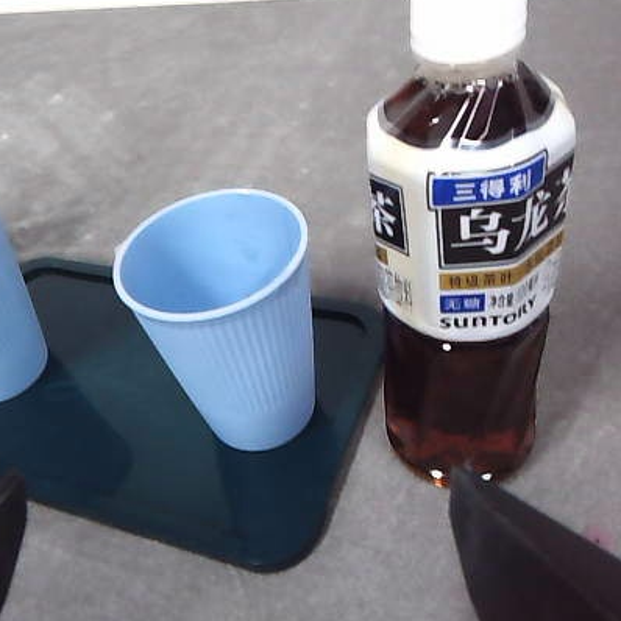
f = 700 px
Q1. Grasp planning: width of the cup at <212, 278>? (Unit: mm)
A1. 72 mm

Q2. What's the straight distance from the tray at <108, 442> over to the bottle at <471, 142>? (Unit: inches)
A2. 9.5 in

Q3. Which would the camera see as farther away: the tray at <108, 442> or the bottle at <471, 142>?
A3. The tray

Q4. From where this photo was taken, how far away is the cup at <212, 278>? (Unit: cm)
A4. 33.6 cm

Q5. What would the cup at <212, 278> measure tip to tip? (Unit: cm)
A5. 11.6 cm

